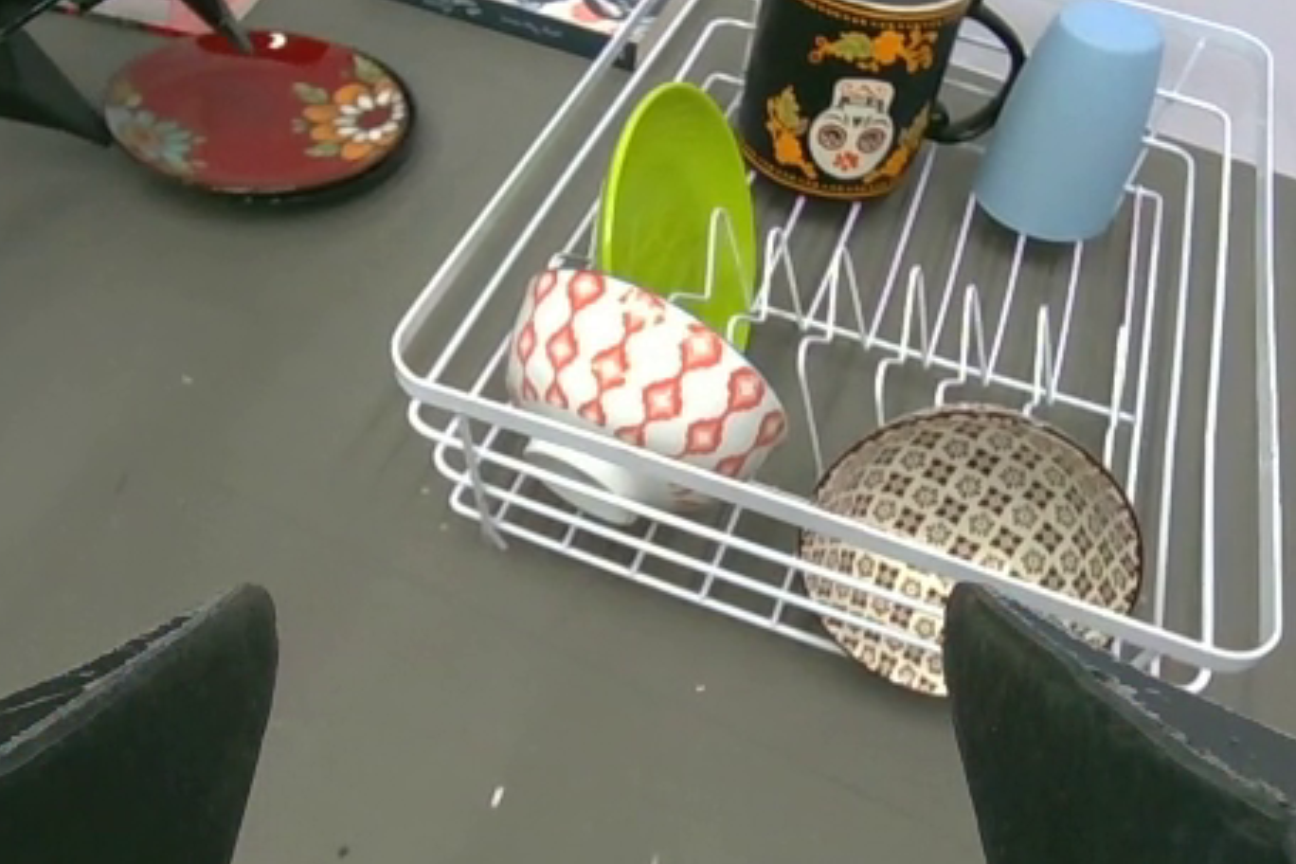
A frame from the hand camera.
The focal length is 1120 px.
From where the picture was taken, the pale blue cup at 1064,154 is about 57.9 centimeters away.
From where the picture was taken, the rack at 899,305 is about 58.6 centimeters away.
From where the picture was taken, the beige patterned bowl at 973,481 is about 38.5 centimeters away.
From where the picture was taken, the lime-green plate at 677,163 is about 47.6 centimeters away.
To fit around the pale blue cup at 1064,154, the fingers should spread 7.3 centimeters.
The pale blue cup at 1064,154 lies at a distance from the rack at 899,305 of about 11.6 centimeters.
